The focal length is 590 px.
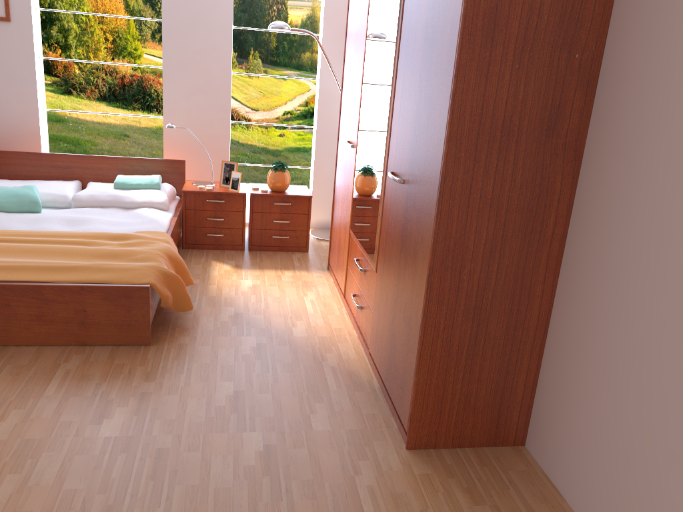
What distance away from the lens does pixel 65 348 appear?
2677 millimetres

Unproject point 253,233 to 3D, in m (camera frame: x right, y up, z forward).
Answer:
(-0.63, 0.16, 4.25)

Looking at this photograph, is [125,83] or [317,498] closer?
[317,498]

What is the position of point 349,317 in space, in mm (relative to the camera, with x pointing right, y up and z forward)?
(42, -338, 3275)

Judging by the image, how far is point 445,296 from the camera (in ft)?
6.51

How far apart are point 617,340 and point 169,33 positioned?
3884 mm

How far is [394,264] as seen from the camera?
2386 mm

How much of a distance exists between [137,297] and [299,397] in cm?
89

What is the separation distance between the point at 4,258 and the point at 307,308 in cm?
153

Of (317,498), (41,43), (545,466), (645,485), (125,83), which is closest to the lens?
(645,485)

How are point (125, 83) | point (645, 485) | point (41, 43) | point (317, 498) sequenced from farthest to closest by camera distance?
point (125, 83) → point (41, 43) → point (317, 498) → point (645, 485)

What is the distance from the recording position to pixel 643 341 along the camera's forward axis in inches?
63.3

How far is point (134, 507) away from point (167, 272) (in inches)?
51.7

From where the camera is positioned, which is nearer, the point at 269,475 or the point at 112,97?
the point at 269,475

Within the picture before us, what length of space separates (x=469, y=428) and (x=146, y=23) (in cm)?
568

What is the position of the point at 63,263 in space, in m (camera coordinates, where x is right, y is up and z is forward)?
(-1.30, -0.03, 2.77)

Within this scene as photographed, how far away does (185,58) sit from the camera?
4460 millimetres

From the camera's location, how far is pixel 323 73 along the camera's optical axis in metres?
4.66

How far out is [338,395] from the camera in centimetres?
247

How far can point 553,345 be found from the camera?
2.06m

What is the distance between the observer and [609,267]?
1.76 m

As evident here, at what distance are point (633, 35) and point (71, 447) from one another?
7.21 feet

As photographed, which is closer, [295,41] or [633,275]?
[633,275]
